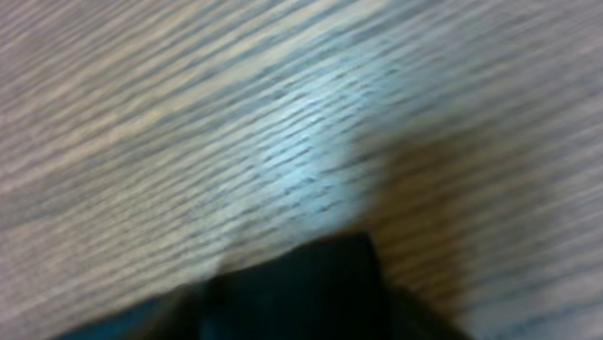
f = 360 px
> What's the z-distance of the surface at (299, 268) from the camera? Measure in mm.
It's 102mm away.
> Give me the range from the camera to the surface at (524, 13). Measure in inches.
3.6in or so.
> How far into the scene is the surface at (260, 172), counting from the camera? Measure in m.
The depth is 0.106m.
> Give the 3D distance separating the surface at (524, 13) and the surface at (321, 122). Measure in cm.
Roughly 5.7cm.
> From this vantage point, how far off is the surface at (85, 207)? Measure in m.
It's 0.120m away.
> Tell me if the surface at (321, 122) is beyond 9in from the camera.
Nope.
